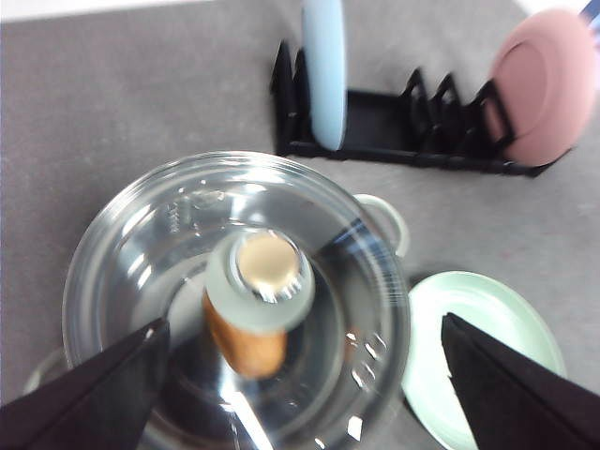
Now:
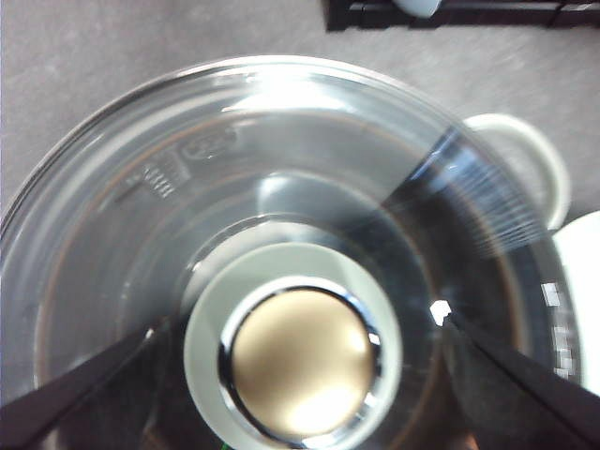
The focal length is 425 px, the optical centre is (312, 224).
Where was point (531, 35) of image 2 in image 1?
[401, 170]
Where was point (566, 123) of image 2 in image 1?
[425, 222]
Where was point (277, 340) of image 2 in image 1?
[255, 255]
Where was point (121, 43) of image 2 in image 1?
[139, 149]
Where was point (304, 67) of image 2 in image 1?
[267, 160]
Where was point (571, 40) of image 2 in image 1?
[426, 175]
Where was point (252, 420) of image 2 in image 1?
[243, 286]
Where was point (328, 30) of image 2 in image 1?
[276, 155]
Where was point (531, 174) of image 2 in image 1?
[387, 229]
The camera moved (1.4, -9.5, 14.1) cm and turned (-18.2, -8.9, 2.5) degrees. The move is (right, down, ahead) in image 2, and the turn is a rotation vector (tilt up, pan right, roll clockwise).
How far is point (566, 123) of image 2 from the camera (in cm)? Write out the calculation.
In image 1: (425, 222)
Lens distortion: small
Without the rotation = (425, 222) rotated by (18.2, 8.9, -2.5) degrees = (506, 70)
Shift in x = 506 - 566 = -60 px
Pixels from centre = 506 - 312 = 194 px
Depth = (focal length · move right - pixels from centre · move ahead) / shift = (425 · 1.4 - 194 · 14.1) / (-60) = (595 - 2735.4) / (-60) = -2140.4 / (-60) = 35.7 cm
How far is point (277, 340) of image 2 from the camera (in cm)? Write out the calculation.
In image 1: (255, 255)
Lens distortion: small
Without the rotation = (255, 255) rotated by (18.2, 8.9, -2.5) degrees = (320, 119)
Shift in y = 119 - 340 = -221 px
Pixels from centre = 119 - 224 = -105 px
Depth = (focal length · move down - pixels from centre · move ahead) / shift = (425 · (-9.5) - (-105) · 14.1) / (-221) = (-4037.5 - (-1480.5)) / (-221) = -2557 / (-221) = 11.6 cm
